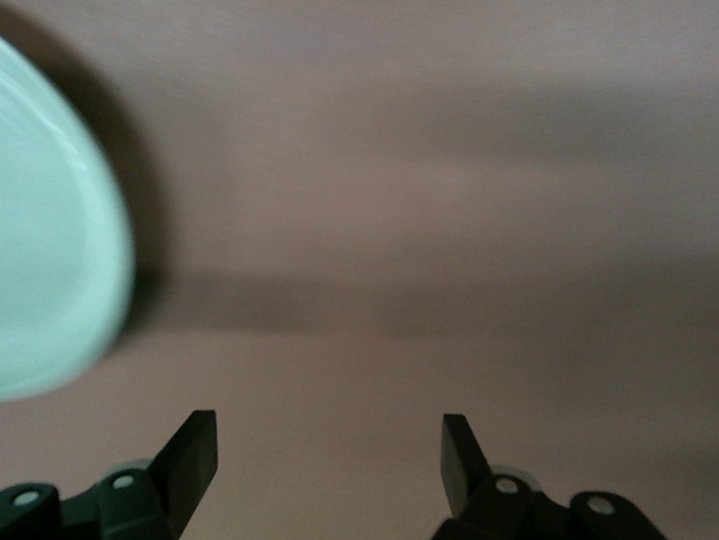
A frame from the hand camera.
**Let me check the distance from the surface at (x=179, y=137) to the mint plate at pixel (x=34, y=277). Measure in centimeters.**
10.9 centimeters

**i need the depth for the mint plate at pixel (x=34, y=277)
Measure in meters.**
0.236 meters

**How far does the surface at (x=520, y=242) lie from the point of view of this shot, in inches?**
9.4 inches

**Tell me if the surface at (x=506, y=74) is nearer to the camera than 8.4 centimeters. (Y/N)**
N

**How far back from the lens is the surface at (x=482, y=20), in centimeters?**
19.7 centimeters

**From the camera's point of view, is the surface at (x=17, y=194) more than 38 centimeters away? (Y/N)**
N

